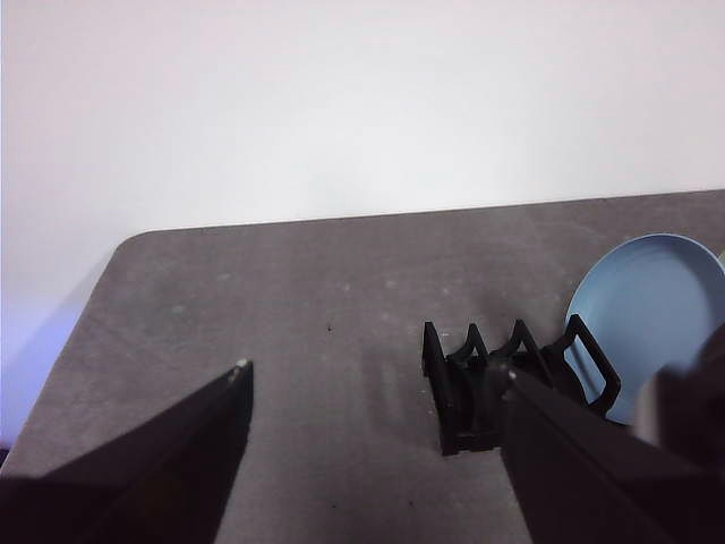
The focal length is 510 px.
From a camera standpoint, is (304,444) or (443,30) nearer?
(304,444)

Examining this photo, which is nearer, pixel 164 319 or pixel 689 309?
pixel 689 309

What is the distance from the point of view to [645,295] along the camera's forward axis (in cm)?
56.9

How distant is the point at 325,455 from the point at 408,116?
1.787 ft

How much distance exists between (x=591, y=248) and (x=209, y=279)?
602 millimetres

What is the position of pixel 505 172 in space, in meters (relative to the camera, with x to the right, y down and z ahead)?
(0.239, -0.178, 0.915)

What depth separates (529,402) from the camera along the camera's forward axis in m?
0.105

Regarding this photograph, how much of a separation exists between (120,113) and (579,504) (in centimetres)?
85.6

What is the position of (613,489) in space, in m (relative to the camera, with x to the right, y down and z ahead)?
(0.036, 0.033, 0.078)

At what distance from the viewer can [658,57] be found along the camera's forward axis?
823 millimetres

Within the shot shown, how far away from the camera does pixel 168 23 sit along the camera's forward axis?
72.1 cm

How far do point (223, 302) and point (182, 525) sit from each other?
26.31 inches

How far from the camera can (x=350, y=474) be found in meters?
0.520

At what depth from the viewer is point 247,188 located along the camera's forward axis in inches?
34.52

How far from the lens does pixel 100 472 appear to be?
7.9 centimetres

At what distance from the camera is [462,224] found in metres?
0.893

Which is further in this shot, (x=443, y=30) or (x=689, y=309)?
(x=443, y=30)

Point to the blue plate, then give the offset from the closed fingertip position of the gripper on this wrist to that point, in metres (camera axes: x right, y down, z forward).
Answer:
(653, 317), offset (0.301, 0.021, 0.420)
